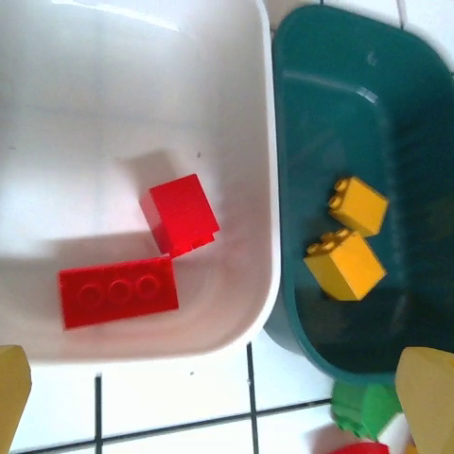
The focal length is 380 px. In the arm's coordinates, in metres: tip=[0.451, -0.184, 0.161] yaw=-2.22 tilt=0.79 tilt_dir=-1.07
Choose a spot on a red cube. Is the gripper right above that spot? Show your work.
Red cube: pixel (181, 215)
Spot straight below the gripper: (130, 342)
Gap right in the image ≈ 0.028 m
Gap up in the image ≈ 0.071 m
Image right, in the arm's axes = (cos(yaw), sin(yaw)) = (cos(-2.22), sin(-2.22)) = (-0.605, -0.797)
Image up, in the arm's axes = (-sin(yaw), cos(yaw)) = (0.797, -0.605)
Move = gap right · image right + gap up · image up = 0.028 · (-0.605, -0.797) + 0.071 · (0.797, -0.605) = (0.040, -0.065) m
New position = tip + move = (0.451, -0.184) + (0.040, -0.065) = (0.491, -0.249) m
Distance to move = √(0.040² + (-0.065)²) = 0.076 m
Lined up (within 0.02 m)? 0.076 ≥ 0.02, so no
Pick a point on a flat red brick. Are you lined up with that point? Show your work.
Flat red brick: pixel (117, 292)
Spot straight below the gripper: (130, 342)
Gap right in the image ≈ -0.006 m
Gap up in the image ≈ 0.026 m
Image right, in the arm's axes = (cos(yaw), sin(yaw)) = (cos(-2.22), sin(-2.22)) = (-0.605, -0.797)
Image up, in the arm's axes = (-sin(yaw), cos(yaw)) = (0.797, -0.605)
Move = gap right · image right + gap up · image up = -0.006 · (-0.605, -0.797) + 0.026 · (0.797, -0.605) = (0.024, -0.011) m
New position = tip + move = (0.451, -0.184) + (0.024, -0.011) = (0.475, -0.195) m
Distance to move = √(0.024² + (-0.011)²) = 0.026 m
Lined up (within 0.02 m)? 0.026 ≥ 0.02, so no
